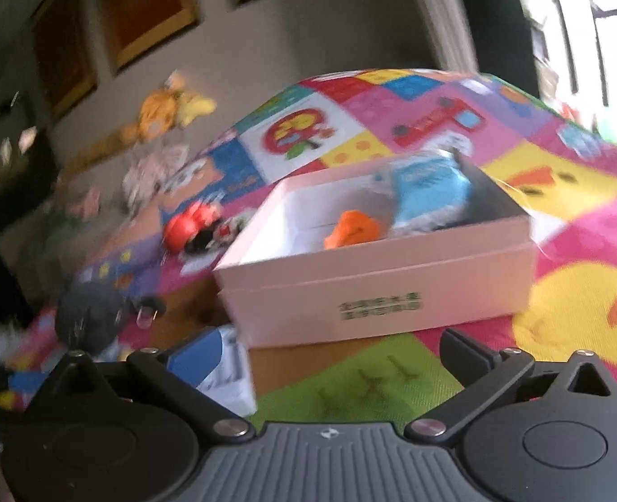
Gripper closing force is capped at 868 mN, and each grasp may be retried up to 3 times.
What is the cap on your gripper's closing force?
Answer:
868 mN
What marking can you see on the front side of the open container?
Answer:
Small dark printed writing
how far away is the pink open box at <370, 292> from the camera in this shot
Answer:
19.1 cm
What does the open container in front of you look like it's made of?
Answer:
It looks like it's made of cardboard.
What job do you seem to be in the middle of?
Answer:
I seem to be picking up small items and putting them into a box.
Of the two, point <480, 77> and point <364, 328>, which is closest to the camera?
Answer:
Point <364, 328>
